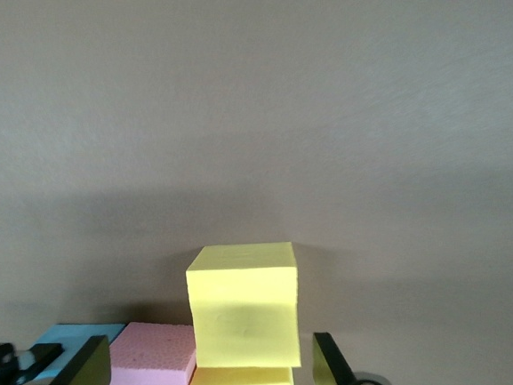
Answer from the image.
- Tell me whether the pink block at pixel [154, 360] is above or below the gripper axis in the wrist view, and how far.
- down by 1.4 inches
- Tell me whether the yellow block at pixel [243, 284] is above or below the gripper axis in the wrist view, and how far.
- up by 0.7 inches
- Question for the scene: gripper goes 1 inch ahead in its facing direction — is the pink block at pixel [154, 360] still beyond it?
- yes
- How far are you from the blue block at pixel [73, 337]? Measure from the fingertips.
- 5.4 inches
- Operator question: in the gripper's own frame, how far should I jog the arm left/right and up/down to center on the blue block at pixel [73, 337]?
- left by 4.1 inches and down by 1.5 inches
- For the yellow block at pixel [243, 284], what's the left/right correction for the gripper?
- right by 0.6 inches
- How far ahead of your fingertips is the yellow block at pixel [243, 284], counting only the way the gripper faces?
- 1.0 inches
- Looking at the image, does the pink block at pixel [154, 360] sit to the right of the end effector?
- no
